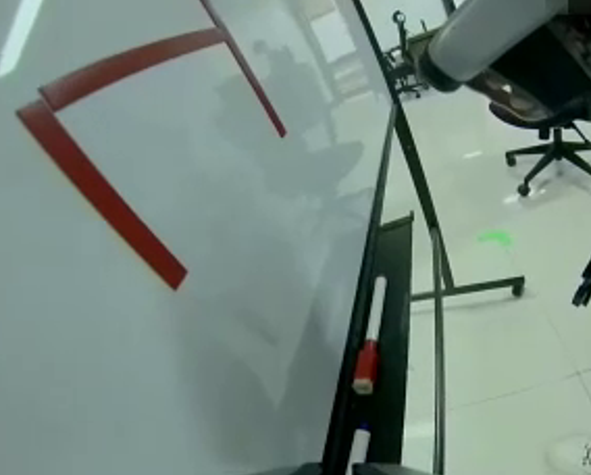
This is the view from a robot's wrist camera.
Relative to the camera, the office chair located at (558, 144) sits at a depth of 148.6 centimeters.
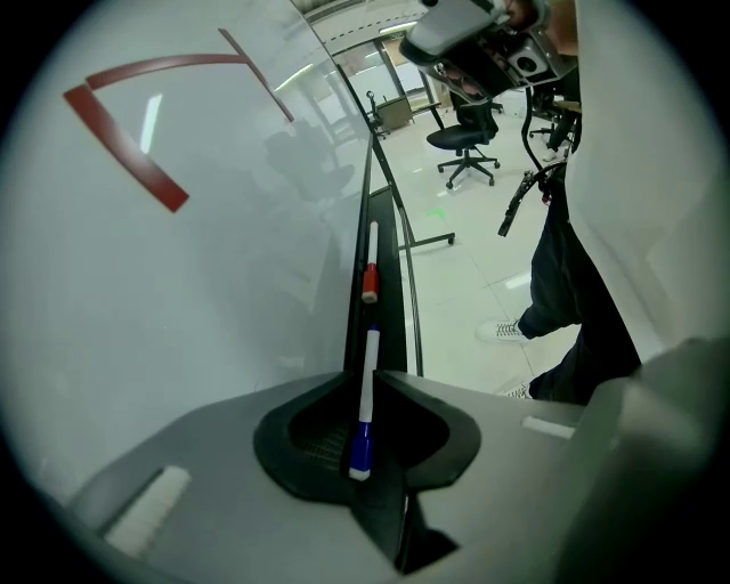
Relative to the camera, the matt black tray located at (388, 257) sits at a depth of 17.9 centimeters.
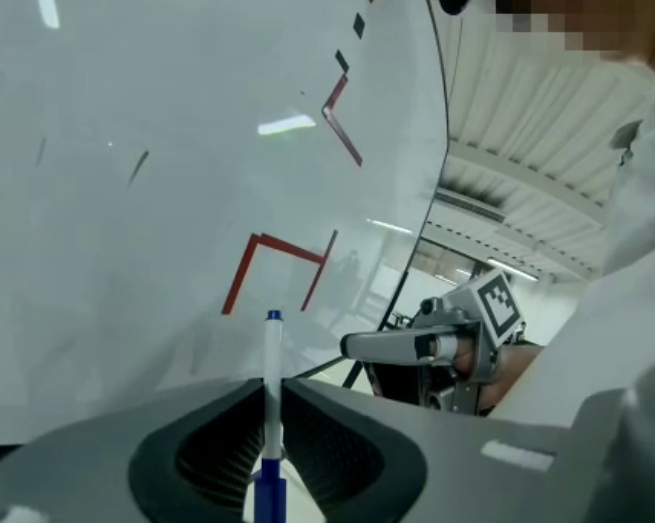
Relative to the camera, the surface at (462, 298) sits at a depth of 23.7 centimeters.
